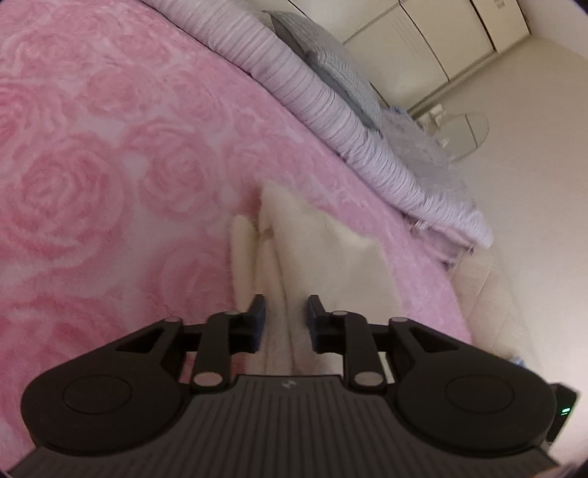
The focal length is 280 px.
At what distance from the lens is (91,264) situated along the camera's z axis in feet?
0.44

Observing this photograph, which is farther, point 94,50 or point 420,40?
point 420,40

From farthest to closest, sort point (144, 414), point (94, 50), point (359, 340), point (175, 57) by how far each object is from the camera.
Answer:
point (175, 57), point (94, 50), point (359, 340), point (144, 414)

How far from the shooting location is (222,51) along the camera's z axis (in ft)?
1.53

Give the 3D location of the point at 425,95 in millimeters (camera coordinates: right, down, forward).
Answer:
(1197, -1211, 1959)

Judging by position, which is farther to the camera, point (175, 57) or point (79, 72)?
point (175, 57)

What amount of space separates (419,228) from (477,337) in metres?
0.58

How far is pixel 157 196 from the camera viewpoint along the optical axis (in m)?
0.21

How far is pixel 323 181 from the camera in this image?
0.53 meters

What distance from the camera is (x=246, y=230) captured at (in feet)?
0.84

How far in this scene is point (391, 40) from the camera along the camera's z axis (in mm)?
1586

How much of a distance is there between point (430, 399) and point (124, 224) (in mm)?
195

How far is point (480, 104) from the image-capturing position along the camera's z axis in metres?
1.59

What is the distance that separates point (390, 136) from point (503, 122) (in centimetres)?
121.7

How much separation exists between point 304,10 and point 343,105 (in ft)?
4.80

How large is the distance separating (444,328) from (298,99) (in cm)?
75.6

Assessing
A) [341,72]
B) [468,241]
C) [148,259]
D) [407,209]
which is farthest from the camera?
[468,241]

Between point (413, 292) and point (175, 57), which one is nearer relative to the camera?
point (175, 57)

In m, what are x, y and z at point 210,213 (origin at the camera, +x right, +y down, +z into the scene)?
(-0.071, -0.019, 0.246)

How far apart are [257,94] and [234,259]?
40.7cm

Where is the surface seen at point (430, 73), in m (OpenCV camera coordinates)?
(1.200, -1.350, 1.792)

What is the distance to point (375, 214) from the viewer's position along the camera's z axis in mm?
684

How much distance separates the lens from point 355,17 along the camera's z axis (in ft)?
4.78
